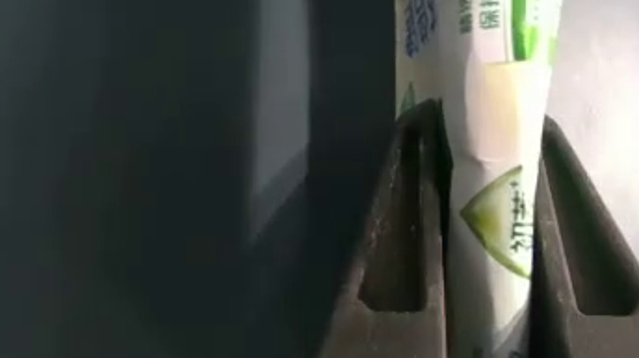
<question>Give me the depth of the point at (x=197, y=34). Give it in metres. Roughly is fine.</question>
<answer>Approximately 0.14 m.</answer>
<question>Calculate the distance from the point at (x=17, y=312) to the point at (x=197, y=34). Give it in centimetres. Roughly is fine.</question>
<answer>I'd say 7 cm.</answer>
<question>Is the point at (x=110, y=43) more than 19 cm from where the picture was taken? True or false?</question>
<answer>false</answer>
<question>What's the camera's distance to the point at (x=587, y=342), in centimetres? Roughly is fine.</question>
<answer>Approximately 7 cm.</answer>
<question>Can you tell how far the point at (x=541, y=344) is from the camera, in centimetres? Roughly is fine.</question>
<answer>It's 8 cm away.</answer>
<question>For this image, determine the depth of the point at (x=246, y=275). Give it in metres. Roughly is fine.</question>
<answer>Looks like 0.14 m.</answer>
